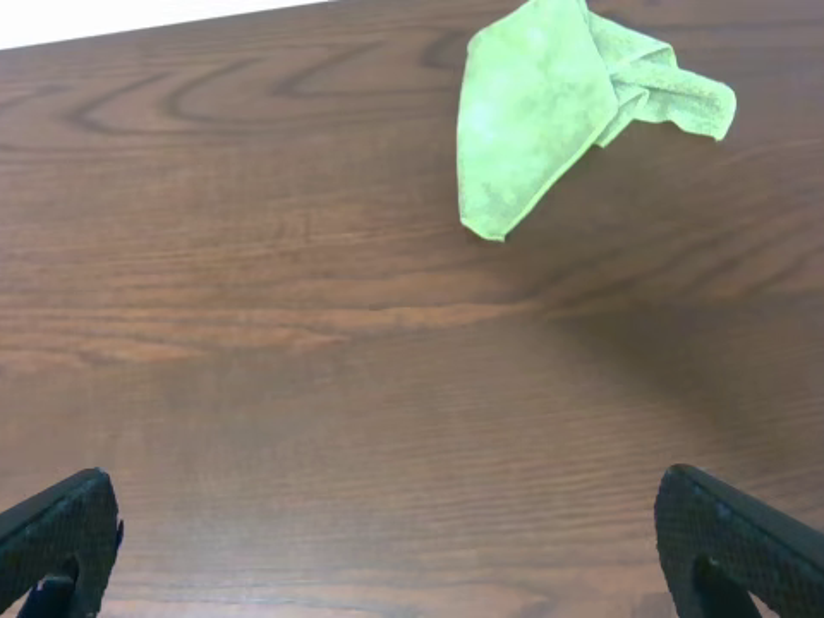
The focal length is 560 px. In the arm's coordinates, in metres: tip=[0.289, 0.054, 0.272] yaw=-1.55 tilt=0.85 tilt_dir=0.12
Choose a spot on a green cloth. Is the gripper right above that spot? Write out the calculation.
Green cloth: pixel (567, 76)
Where the gripper would land: (427, 541)
Gap right in the picture: about 0.119 m
Gap up in the picture: about 0.330 m
Picture right, in the arm's axes = (cos(yaw), sin(yaw)) = (cos(-1.55), sin(-1.55)) = (0.021, -1.000)
Picture up, in the arm's axes = (-sin(yaw), cos(yaw)) = (1.000, 0.021)
Move = gap right * picture right + gap up * picture up = 0.119 * (0.021, -1.000) + 0.330 * (1.000, 0.021) = (0.332, -0.112) m
Goal = tip + move = (0.289, 0.054) + (0.332, -0.112) = (0.621, -0.058) m
Length of the move = sqrt(0.332^2 + (-0.112)^2) = 0.350 m
Lined up (within 0.02 m)? 0.350 >= 0.02, so no
